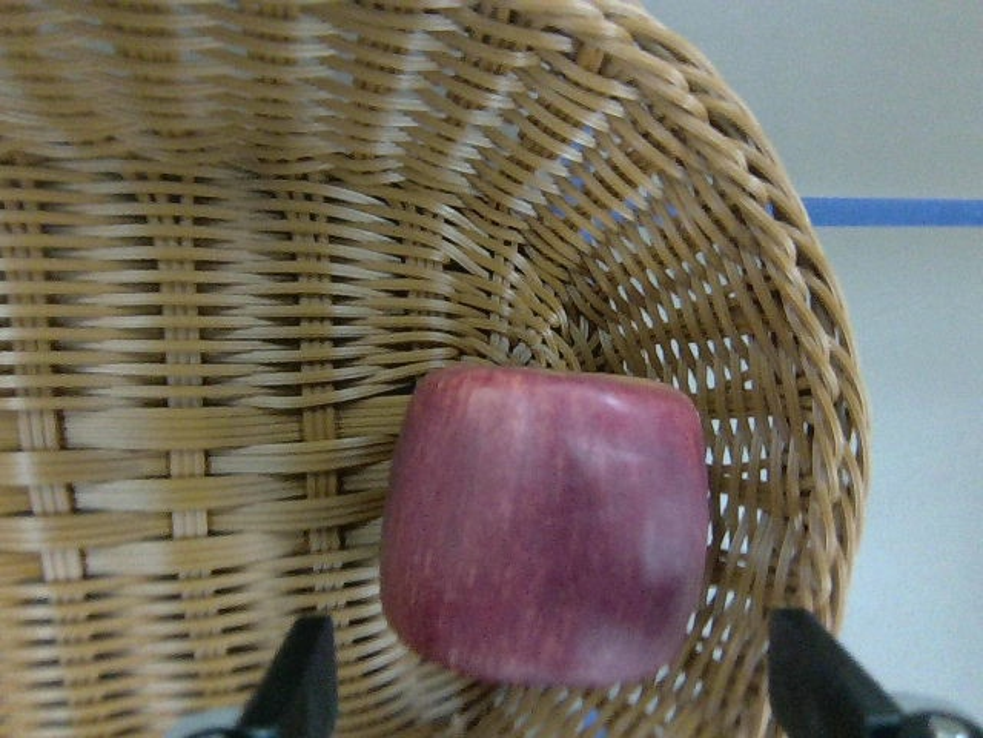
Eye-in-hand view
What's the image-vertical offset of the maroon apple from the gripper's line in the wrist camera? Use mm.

up 31 mm

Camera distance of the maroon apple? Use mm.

143 mm

